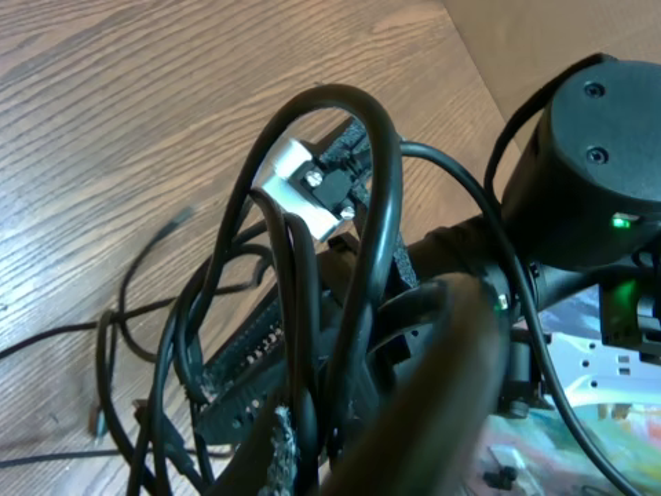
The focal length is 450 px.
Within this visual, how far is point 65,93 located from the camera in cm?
36.1

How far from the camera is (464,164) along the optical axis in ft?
2.479

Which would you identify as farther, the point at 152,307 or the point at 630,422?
the point at 630,422

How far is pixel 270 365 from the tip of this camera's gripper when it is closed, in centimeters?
8.5

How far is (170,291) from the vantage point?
0.385 meters

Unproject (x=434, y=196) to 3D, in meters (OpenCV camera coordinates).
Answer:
(0.156, -0.078, 0.678)

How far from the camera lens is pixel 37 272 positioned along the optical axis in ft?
1.060

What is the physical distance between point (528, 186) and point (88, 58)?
0.379m

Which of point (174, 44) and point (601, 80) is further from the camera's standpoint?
point (174, 44)

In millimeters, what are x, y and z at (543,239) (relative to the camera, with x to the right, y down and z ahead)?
(84, -4, 177)

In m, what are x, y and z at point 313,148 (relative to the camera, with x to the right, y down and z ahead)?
(-0.007, -0.038, 0.171)

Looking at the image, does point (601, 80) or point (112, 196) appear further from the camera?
point (112, 196)

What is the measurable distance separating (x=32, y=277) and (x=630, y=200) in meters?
0.361

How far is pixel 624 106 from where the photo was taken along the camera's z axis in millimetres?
146

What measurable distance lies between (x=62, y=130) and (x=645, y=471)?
1.616 metres

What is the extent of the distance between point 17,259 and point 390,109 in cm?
50.2

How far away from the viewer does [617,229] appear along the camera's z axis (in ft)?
0.498

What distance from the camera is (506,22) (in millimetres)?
794

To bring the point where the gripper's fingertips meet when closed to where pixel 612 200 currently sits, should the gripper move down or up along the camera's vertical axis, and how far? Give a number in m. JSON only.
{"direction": "up", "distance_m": 0.049}

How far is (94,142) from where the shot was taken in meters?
0.368

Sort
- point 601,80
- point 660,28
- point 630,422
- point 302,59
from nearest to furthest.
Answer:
point 601,80 → point 302,59 → point 660,28 → point 630,422

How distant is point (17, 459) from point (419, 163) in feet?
1.886

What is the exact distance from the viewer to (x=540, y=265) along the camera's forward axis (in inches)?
7.78

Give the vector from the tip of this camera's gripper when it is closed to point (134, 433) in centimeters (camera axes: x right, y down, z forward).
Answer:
(-15.0, 11.0, 24.7)

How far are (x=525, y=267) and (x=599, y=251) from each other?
0.034 metres

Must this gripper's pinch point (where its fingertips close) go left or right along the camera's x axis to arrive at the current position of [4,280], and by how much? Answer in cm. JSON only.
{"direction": "left", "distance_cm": 22.7}

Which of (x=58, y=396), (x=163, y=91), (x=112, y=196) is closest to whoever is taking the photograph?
(x=58, y=396)
